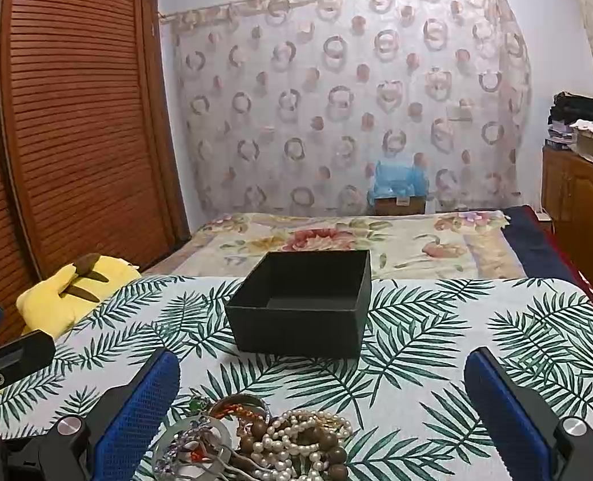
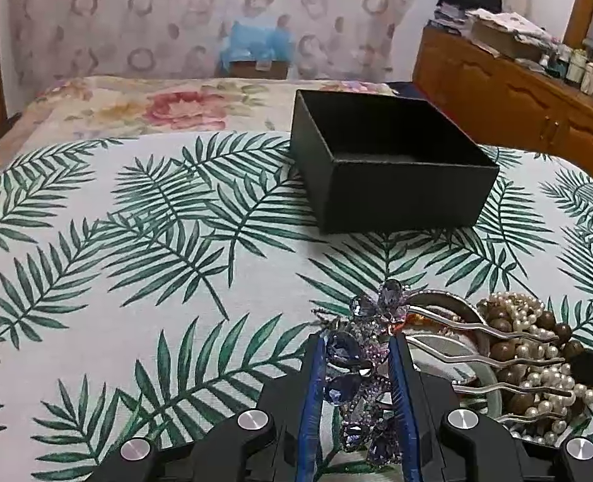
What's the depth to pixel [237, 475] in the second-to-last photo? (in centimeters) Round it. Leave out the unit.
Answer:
20
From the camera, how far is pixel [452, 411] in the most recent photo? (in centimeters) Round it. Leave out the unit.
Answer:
8
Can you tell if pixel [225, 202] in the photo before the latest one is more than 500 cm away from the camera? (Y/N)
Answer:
N
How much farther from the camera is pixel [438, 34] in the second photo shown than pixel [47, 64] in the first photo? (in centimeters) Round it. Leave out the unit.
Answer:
109
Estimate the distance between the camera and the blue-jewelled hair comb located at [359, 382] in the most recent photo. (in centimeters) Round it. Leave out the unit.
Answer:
12
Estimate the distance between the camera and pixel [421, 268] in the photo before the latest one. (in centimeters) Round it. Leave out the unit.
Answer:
104
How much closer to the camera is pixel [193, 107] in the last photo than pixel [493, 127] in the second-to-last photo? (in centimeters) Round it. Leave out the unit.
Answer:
70
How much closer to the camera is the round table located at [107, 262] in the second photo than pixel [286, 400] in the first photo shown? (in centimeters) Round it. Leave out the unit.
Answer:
6
